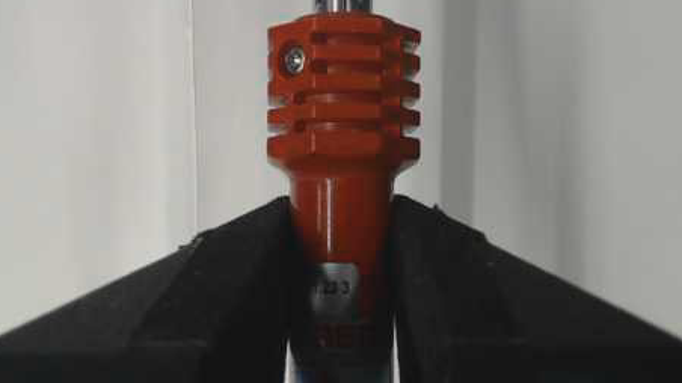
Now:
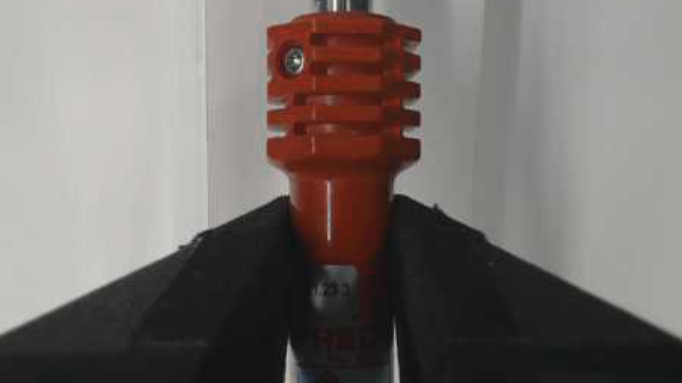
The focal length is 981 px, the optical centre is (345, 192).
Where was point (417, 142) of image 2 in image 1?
on the gripper
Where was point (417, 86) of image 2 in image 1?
on the gripper
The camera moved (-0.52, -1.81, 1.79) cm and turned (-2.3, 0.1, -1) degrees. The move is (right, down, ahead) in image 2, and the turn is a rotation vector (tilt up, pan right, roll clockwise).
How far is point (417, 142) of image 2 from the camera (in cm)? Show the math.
In image 1: it moves with the camera, so can't triangulate
Estimated depth ≈ 15.4 cm
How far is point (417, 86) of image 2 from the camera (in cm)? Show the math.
In image 1: it moves with the camera, so can't triangulate
Estimated depth ≈ 15.5 cm
